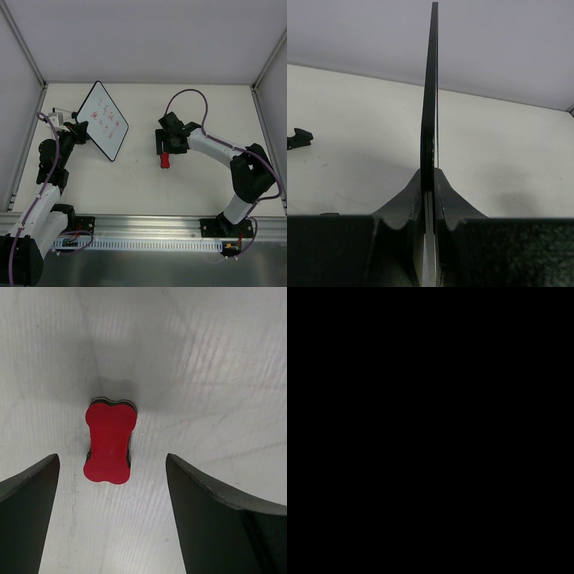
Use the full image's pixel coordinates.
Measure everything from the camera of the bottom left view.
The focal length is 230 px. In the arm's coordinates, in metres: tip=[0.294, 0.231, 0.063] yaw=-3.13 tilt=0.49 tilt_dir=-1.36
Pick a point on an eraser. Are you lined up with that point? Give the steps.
Eraser: at (109, 444)
Going straight down, the gripper lands at: (116, 439)
Error right in the image ~ -0.006 m
Error up in the image ~ -0.004 m
Image right, in the arm's axes = (cos(yaw), sin(yaw)) = (cos(-3.13), sin(-3.13)) = (-1.000, -0.012)
Image up, in the arm's axes = (-sin(yaw), cos(yaw)) = (0.012, -1.000)
Move = error right * image right + error up * image up = -0.006 * (-1.000, -0.012) + (-0.004) * (0.012, -1.000) = (0.006, 0.004) m
Goal = tip + move = (0.294, 0.231) + (0.006, 0.004) = (0.300, 0.235) m
Distance to move = sqrt(0.006**2 + 0.004**2) = 0.007 m
Lined up (within 0.02 m)? 0.007 < 0.02, so yes
